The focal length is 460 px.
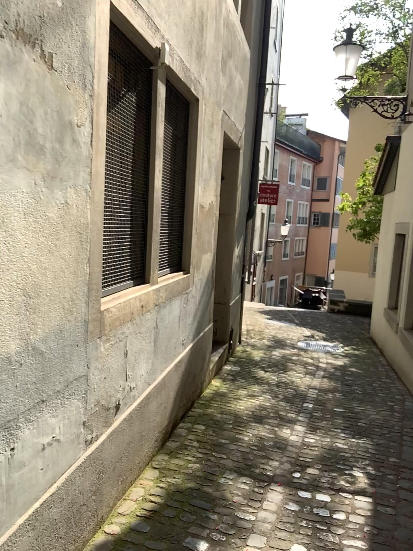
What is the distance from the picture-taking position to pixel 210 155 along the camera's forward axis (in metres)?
3.94

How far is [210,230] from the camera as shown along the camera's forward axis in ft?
14.2

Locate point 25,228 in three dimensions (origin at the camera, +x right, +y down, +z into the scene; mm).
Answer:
(-566, -142, 1429)

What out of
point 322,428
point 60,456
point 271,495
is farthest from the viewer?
point 322,428

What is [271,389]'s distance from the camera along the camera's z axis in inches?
181

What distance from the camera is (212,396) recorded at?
423cm

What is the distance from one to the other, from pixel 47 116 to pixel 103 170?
50 cm

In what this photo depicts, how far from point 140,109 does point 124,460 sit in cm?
188

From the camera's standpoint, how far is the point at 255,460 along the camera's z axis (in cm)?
300

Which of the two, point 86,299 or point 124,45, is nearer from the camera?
point 86,299

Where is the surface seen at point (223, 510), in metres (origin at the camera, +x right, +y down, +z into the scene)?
(0.08, 1.23, 2.38)

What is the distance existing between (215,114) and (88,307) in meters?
2.63

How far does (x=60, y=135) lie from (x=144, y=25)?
101 cm

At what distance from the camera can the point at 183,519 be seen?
2.27 m

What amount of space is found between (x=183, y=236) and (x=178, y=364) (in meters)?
0.94

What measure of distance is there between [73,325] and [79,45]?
3.38 ft

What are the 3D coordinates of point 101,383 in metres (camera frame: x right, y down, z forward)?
(-0.48, 0.50, 2.08)

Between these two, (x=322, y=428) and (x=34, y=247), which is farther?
(x=322, y=428)

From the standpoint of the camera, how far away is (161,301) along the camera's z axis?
2883 millimetres

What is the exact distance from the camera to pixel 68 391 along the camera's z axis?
5.85 ft

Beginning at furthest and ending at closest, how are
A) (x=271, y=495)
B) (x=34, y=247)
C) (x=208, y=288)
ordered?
(x=208, y=288) > (x=271, y=495) > (x=34, y=247)

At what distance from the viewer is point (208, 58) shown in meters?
3.60
